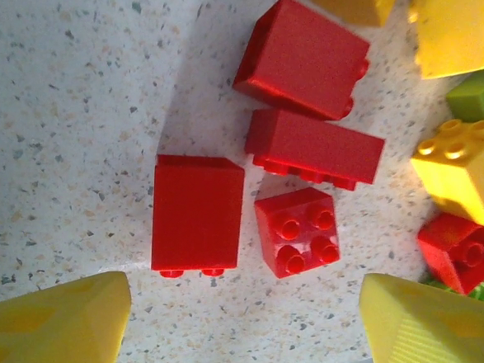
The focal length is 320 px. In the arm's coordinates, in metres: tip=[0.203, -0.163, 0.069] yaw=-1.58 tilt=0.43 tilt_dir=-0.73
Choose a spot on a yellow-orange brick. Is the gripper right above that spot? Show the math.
Yellow-orange brick: at (458, 165)
Going straight down, the gripper lands at: (223, 253)
Gap right in the image ≈ 0.109 m
Gap up in the image ≈ 0.028 m
Image right, in the arm's axes = (cos(yaw), sin(yaw)) = (cos(-1.58), sin(-1.58)) = (-0.009, -1.000)
Image up, in the arm's axes = (-sin(yaw), cos(yaw)) = (1.000, -0.009)
Move = gap right * image right + gap up * image up = 0.109 * (-0.009, -1.000) + 0.028 * (1.000, -0.009) = (0.027, -0.109) m
Goal = tip + move = (0.203, -0.163) + (0.027, -0.109) = (0.230, -0.272) m
Length of the move = sqrt(0.027^2 + (-0.109)^2) = 0.112 m
Lined up (within 0.02 m)? 0.112 >= 0.02, so no
